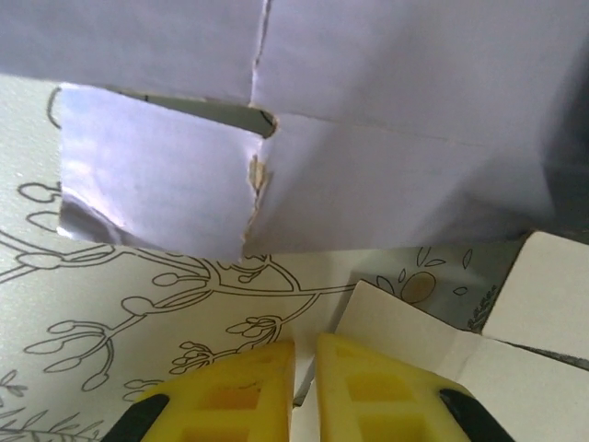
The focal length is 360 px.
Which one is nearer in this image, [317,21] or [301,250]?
[317,21]

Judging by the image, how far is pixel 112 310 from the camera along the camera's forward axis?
0.07m

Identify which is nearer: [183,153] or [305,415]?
[183,153]

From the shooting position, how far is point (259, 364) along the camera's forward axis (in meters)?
0.07

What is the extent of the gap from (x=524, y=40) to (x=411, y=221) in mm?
41

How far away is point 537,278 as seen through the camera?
89 millimetres

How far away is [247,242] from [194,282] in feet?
0.05

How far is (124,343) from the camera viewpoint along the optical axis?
2.78 inches

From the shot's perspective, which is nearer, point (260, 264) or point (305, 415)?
point (260, 264)

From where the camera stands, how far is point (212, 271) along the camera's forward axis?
2.82 inches

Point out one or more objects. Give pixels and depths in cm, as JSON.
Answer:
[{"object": "lavender panel", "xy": [386, 137], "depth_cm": 6.3}]

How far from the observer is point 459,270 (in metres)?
0.11

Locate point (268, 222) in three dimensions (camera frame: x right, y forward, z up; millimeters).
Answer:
(-5, 65, 0)

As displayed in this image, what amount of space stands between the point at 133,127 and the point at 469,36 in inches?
2.29

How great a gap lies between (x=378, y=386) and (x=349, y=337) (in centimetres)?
2.2

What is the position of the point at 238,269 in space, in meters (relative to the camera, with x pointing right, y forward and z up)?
(-0.012, 0.074, -0.010)

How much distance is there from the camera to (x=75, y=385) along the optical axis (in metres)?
0.07

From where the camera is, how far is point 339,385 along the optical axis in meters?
0.07
